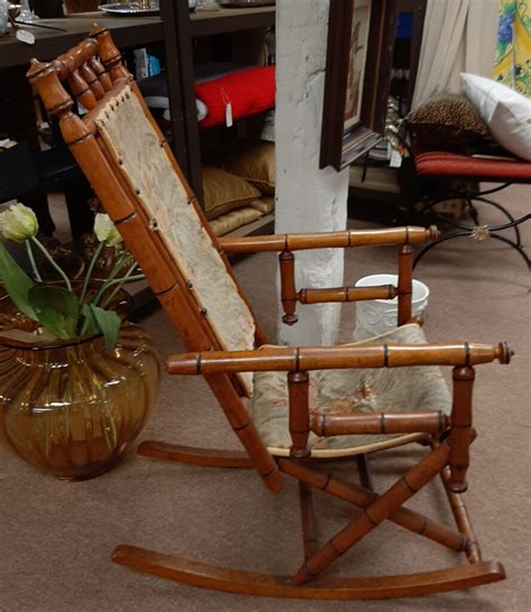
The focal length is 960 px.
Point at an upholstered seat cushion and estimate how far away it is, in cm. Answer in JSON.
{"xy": [352, 398], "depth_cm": 261.6}
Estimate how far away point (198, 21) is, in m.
3.387
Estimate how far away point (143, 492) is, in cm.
282.3
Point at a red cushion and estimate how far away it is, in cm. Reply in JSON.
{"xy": [238, 94], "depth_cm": 370.0}
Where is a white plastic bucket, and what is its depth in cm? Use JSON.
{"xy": [385, 308], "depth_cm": 312.6}
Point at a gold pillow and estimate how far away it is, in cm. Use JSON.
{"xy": [224, 192], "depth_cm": 392.4}
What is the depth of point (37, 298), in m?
2.564
